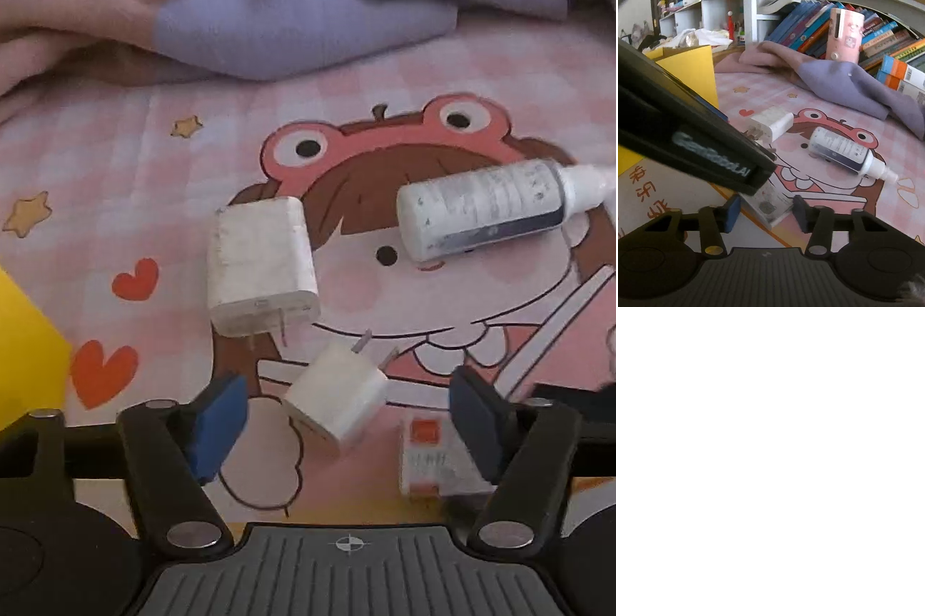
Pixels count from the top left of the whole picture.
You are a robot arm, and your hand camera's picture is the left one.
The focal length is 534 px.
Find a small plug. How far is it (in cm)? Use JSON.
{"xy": [337, 400], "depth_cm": 17.2}
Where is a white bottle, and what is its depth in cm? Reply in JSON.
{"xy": [486, 208], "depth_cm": 21.4}
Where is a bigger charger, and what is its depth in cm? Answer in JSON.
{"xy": [262, 265], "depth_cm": 20.7}
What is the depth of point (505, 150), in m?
0.274
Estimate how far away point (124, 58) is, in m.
0.319
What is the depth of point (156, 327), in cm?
22.1
